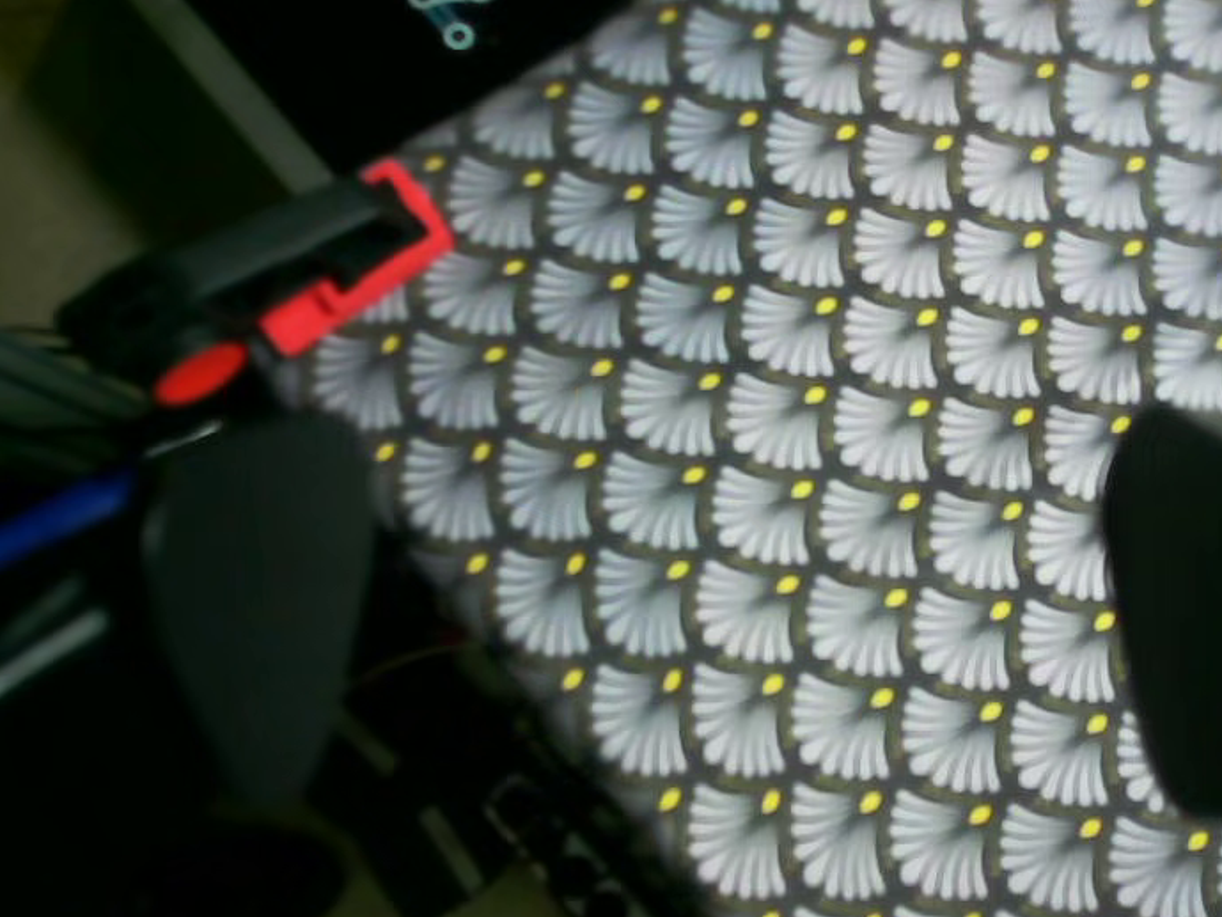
How long is the red-and-black clamp from one end to the other? Tell me briefly. Tip to tip, the red-and-black clamp measures about 9.2 cm.
Report the depth value at the red-and-black clamp. Tell me briefly. The estimated depth of the red-and-black clamp from the camera is 22.8 cm.
